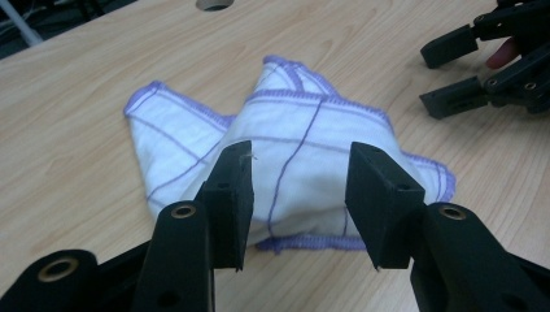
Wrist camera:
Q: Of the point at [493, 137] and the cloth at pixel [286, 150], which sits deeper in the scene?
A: The point at [493, 137] is farther.
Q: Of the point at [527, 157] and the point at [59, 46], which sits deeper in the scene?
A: The point at [59, 46] is farther.
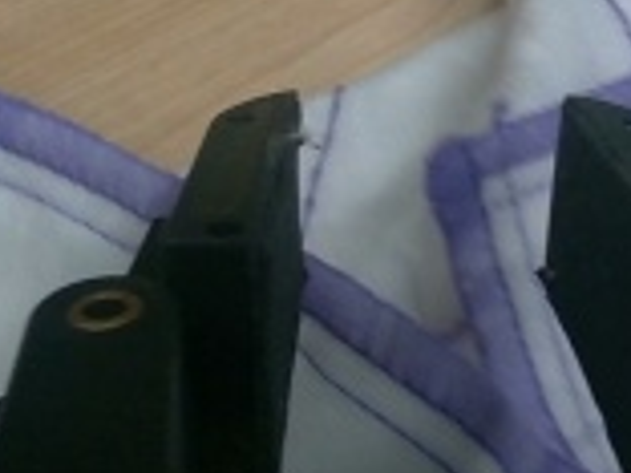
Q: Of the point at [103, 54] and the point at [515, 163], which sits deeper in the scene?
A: The point at [103, 54] is farther.
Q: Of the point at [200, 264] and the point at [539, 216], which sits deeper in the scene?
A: The point at [539, 216] is farther.
